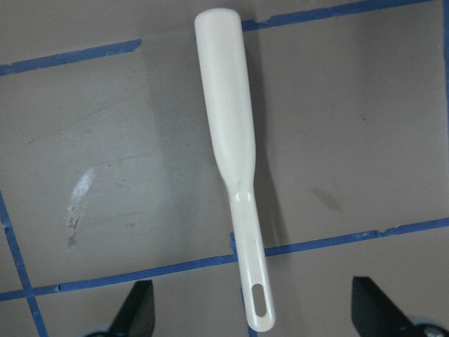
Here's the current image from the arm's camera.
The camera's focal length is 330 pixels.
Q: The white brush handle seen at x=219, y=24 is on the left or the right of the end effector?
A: left
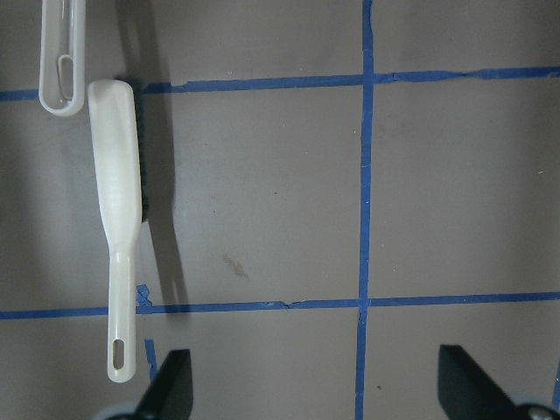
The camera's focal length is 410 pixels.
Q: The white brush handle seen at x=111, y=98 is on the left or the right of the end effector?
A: left
